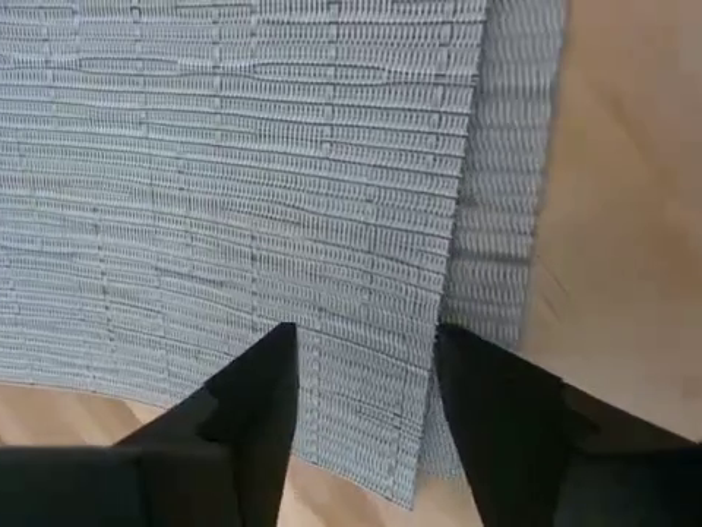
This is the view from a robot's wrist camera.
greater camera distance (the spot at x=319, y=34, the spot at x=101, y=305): The spot at x=101, y=305.
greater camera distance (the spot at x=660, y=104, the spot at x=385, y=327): The spot at x=385, y=327.
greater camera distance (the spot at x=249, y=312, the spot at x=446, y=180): The spot at x=249, y=312.
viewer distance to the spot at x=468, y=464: 9 centimetres.
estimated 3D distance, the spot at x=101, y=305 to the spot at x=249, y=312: 6 centimetres.
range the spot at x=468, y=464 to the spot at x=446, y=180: 5 centimetres.
